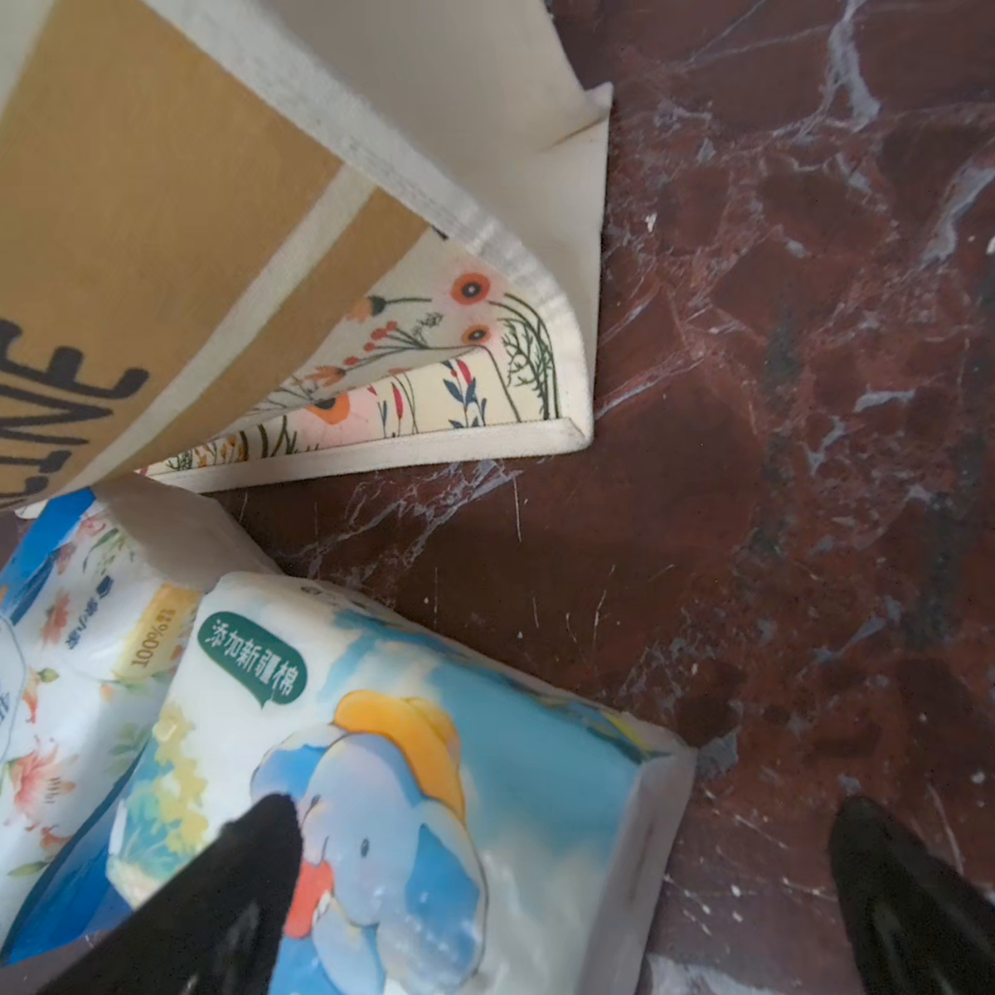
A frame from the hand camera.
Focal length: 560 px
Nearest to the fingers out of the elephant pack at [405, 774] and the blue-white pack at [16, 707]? the elephant pack
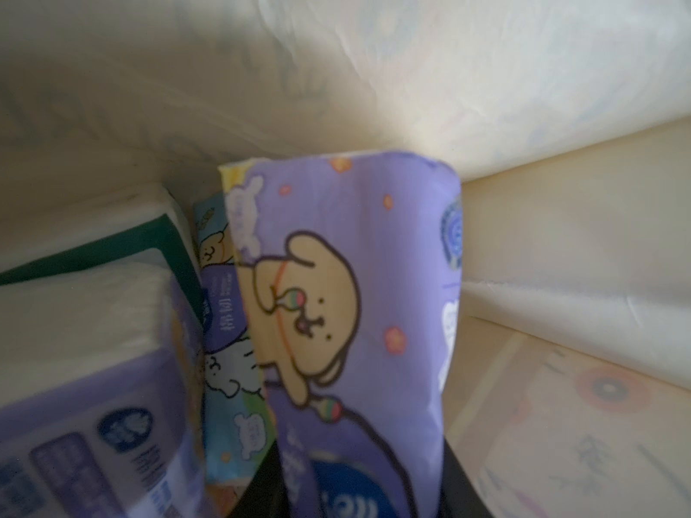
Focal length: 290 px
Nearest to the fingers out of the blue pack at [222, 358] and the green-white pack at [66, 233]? the blue pack
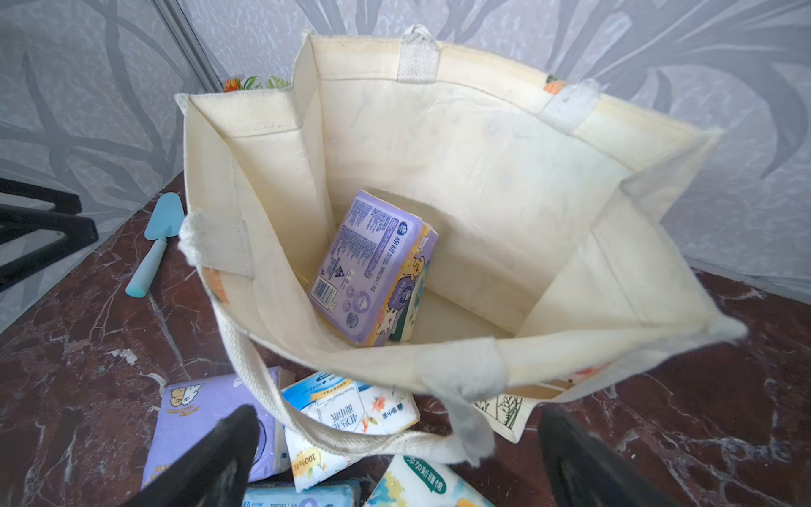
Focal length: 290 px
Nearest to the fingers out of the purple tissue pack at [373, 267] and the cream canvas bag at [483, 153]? the purple tissue pack
